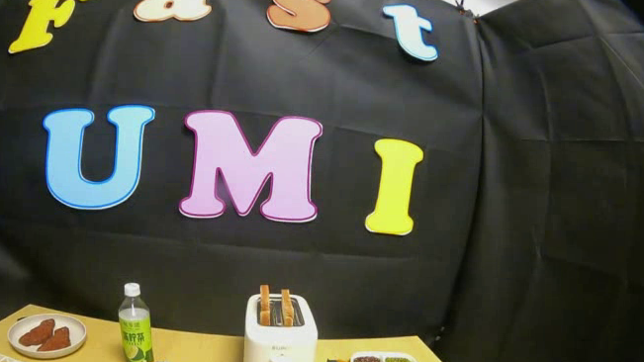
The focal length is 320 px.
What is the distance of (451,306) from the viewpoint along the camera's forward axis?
3.318 ft

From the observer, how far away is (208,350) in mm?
580

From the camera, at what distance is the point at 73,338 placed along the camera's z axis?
0.450 metres

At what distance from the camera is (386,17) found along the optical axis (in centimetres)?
102.5

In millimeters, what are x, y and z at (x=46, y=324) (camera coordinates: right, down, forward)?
(-596, 343, 449)

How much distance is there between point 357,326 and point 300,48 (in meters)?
0.939

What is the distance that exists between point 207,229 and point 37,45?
0.895m

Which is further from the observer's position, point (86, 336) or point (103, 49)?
point (103, 49)

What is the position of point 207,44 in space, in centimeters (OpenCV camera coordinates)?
(-28.7, -45.1, 78.9)

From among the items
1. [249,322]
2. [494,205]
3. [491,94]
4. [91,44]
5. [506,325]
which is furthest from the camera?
[491,94]

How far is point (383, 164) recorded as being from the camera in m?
0.923

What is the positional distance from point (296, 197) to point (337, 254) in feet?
0.688

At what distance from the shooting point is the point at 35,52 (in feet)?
2.048

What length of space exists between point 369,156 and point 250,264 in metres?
0.466

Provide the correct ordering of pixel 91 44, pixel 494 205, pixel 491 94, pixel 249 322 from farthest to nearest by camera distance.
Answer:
pixel 491 94, pixel 494 205, pixel 91 44, pixel 249 322

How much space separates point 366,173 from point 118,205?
0.657 metres

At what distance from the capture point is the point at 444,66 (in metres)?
1.076

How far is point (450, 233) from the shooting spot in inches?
39.35

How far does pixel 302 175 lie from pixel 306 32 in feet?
1.690

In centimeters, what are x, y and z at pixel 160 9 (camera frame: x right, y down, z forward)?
(-43.3, -63.3, 76.9)

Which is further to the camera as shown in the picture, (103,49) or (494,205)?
(494,205)

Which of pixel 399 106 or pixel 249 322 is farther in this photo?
pixel 399 106

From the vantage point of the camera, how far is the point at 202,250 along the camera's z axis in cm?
72.3
